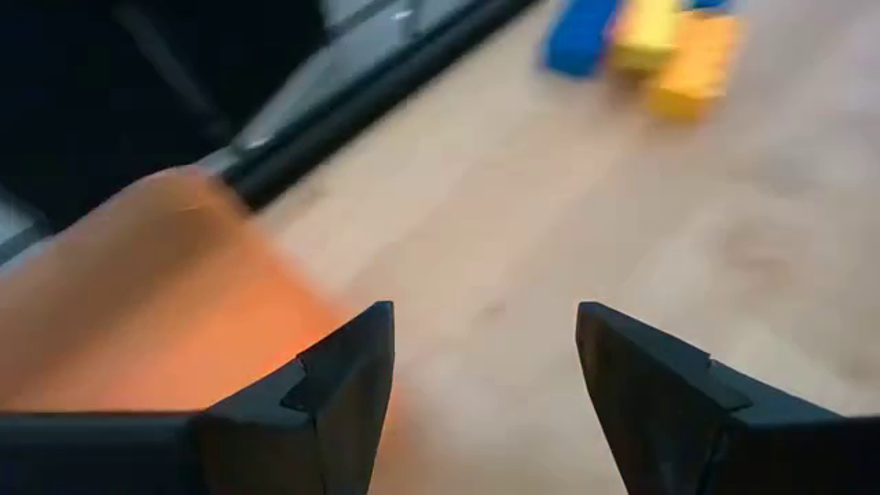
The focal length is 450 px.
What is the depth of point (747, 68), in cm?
25.8
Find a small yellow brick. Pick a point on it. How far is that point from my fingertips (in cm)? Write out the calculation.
Where the fingertips would meet: pixel (484, 329), depth ≈ 11.0 cm
Small yellow brick: pixel (642, 48), depth ≈ 22.2 cm
Forward = object depth − fingertip depth = 22.2 − 11.0 = 11.2 cm
Right of the fingertips ≈ 9.0 cm
Down from the fingertips ≈ -12.1 cm
Distance = √(forward² + right² + down²) = √(11.2² + 9.0² + (-12.1)²) = 18.8 cm
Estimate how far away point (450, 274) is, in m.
0.21
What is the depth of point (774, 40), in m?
0.27
